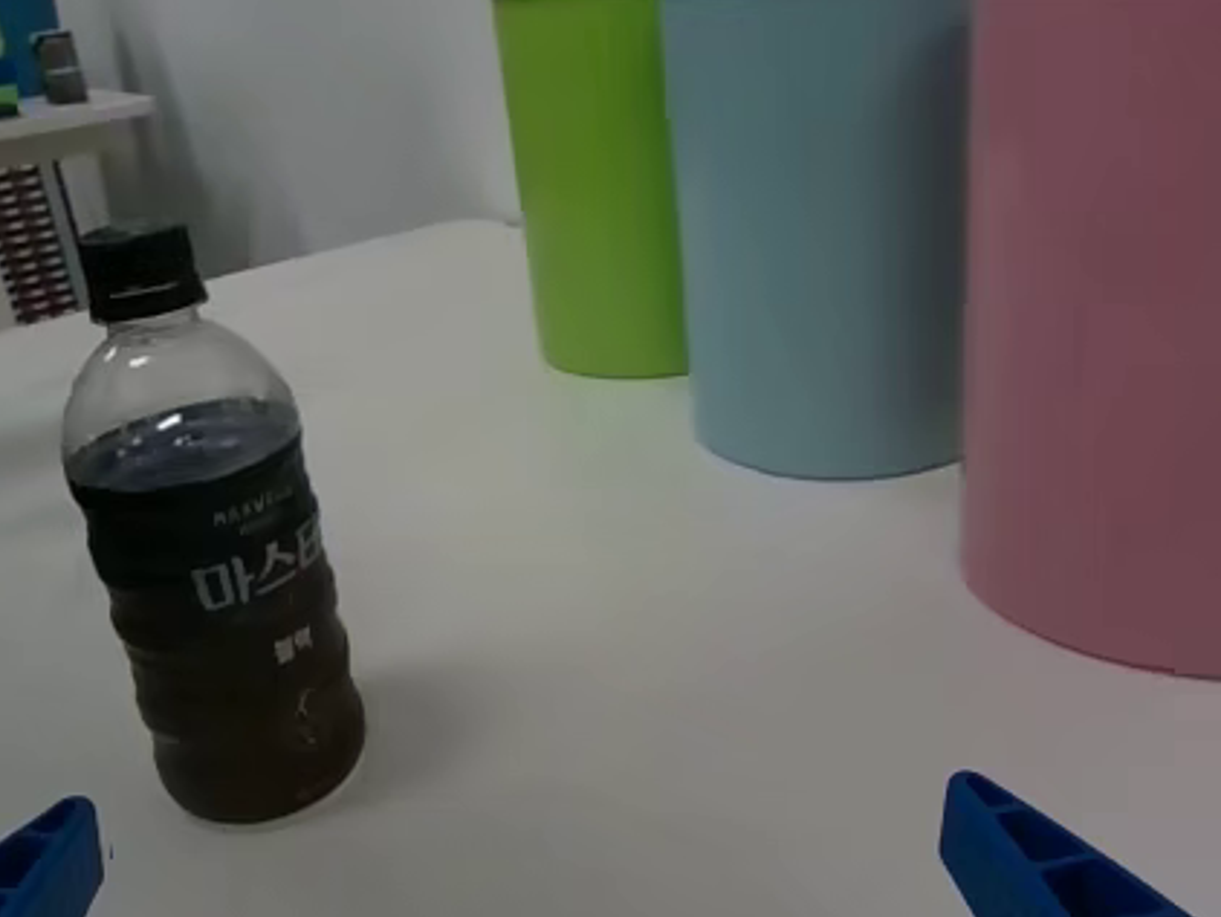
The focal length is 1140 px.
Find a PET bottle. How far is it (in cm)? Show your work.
Position in the image: (215, 530)
Edges: (135, 229), (264, 823)
Size in the image = sqrt((264 - 135)^2 + (823 - 229)^2) = 608 px
True size ≈ 18.1 cm
Distance from the camera = focal length * true size / size in the image = 1140 * 18.1 / 608 = 33.9 cm
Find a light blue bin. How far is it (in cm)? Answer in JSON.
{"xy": [820, 201], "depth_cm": 47.1}
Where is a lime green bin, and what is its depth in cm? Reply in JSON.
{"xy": [594, 166], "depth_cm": 62.8}
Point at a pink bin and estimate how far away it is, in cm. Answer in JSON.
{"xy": [1106, 287], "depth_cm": 33.3}
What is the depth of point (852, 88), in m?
0.45
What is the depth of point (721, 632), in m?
0.42
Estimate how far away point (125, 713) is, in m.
0.42
